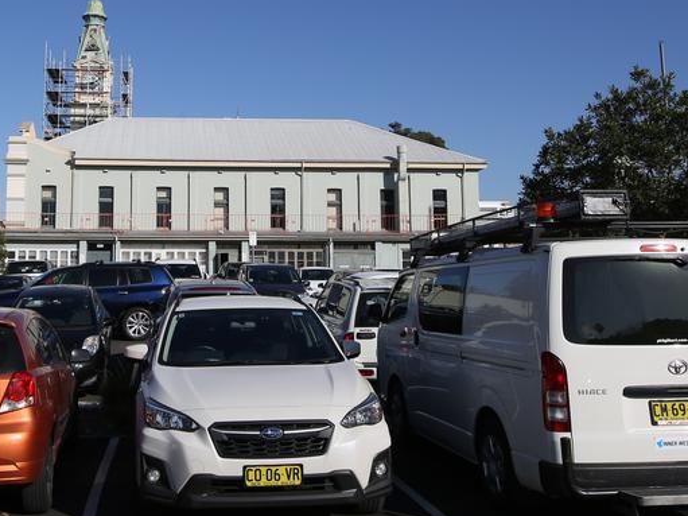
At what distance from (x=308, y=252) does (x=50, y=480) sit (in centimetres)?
4265

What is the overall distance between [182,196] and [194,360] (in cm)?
4206

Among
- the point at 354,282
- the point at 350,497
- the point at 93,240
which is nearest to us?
the point at 350,497

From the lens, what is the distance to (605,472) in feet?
20.2

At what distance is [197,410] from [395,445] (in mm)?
4049

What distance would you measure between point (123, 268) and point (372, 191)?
2975 cm

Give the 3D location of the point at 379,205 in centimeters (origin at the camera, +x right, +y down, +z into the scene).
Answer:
(189, -292, 4984)

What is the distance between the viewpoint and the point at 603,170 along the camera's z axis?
1830 centimetres

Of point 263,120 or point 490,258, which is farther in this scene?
point 263,120

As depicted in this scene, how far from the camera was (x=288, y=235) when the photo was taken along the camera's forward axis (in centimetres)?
4846

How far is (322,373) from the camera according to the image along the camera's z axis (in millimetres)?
7030

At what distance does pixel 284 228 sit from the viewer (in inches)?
1931

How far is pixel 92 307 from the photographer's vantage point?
1373cm

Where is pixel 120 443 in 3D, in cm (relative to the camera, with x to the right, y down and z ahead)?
(-245, 202, 990)

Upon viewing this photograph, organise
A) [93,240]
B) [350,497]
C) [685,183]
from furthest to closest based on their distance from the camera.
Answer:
[93,240] → [685,183] → [350,497]

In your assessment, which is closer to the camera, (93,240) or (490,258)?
(490,258)

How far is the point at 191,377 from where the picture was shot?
689 centimetres

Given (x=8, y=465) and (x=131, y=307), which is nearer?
(x=8, y=465)

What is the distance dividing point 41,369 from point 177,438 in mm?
1798

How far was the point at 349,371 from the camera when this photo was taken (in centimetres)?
725

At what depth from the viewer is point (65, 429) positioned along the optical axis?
837 centimetres

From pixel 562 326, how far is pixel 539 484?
3.56 feet

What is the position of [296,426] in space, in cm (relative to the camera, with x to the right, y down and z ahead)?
(-33, 115, 630)
